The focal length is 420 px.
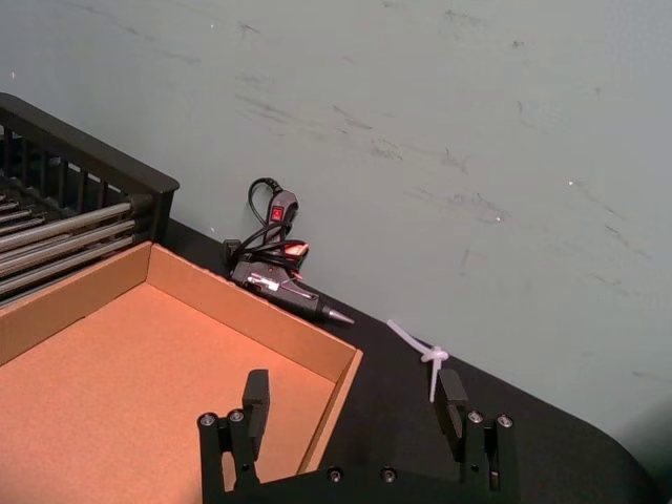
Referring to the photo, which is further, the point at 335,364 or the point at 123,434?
the point at 335,364

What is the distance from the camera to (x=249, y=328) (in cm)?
34.4

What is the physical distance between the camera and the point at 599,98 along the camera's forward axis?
309 mm

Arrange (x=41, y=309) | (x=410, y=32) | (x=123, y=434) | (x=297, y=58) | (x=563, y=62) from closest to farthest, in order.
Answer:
(x=123, y=434)
(x=41, y=309)
(x=563, y=62)
(x=410, y=32)
(x=297, y=58)

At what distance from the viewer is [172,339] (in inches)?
12.44

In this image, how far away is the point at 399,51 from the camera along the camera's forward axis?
1.119 ft

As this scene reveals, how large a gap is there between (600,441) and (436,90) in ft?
1.184

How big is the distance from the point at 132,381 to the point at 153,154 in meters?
0.274

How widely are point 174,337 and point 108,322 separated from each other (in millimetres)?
48

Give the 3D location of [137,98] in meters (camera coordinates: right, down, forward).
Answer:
(-0.214, -0.170, 0.435)

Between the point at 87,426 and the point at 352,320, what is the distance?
0.762 ft

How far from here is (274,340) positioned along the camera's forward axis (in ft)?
1.117

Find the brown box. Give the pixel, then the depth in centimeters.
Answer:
(126, 378), 27.1 centimeters

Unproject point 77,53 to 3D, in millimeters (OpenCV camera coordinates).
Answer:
(-281, -220, 440)

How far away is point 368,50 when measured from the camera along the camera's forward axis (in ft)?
1.142

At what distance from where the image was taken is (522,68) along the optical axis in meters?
0.318

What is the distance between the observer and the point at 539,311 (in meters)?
0.382

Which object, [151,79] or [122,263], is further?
[151,79]
